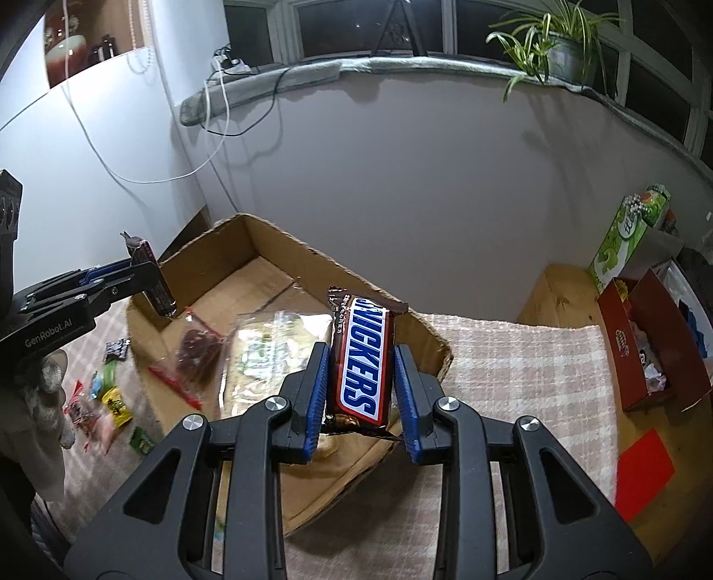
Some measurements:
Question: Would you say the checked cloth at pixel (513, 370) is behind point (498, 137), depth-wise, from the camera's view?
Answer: no

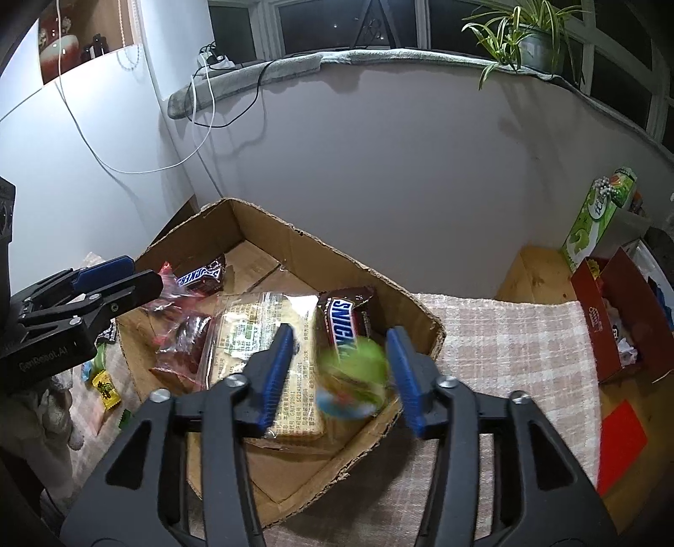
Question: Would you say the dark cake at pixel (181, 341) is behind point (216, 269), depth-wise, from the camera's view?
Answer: no

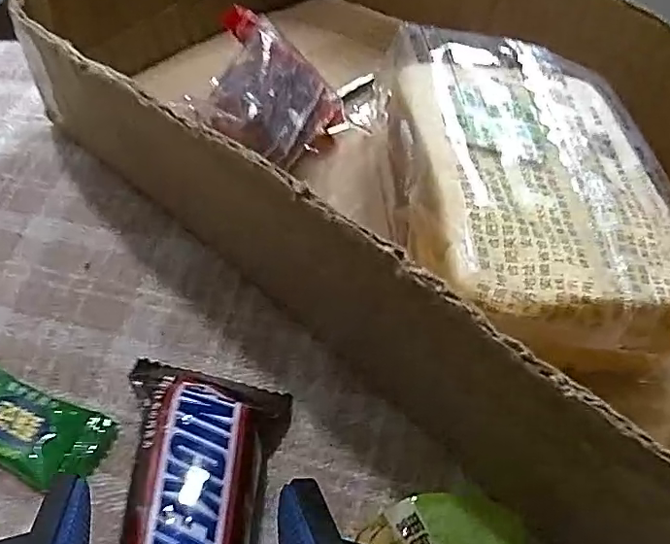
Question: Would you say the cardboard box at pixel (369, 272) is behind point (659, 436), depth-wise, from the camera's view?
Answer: no

